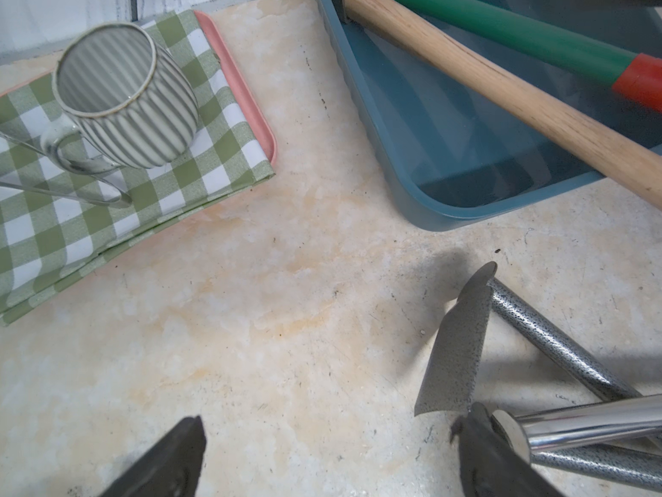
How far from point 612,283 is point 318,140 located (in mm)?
295

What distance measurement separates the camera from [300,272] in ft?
0.861

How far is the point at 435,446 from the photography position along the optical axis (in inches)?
8.98

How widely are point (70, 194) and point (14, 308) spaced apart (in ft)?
0.348

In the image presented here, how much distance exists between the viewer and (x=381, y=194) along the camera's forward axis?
28.3cm

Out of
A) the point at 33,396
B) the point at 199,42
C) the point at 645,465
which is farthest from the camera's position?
the point at 199,42

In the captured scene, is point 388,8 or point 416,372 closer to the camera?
point 416,372

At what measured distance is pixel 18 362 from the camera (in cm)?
23.9

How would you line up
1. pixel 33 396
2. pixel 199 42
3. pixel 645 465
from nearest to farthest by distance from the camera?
pixel 645 465, pixel 33 396, pixel 199 42

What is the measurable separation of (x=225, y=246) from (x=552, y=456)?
0.297 metres

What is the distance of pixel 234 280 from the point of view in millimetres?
260

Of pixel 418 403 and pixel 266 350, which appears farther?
pixel 266 350

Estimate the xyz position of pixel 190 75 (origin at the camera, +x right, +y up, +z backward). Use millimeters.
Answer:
(-149, 169, -304)

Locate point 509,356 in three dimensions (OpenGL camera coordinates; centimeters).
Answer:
(15.1, -8.6, -24.7)

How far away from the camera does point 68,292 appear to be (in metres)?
0.255

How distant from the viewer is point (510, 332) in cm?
25.2

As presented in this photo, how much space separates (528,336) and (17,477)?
0.428m

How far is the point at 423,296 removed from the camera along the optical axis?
0.258 metres

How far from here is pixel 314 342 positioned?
24.7 centimetres

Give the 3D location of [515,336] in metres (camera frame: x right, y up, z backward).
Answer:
(0.158, -0.071, -0.251)

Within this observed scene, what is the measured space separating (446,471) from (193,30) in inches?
17.83

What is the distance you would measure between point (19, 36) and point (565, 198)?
2.008 feet
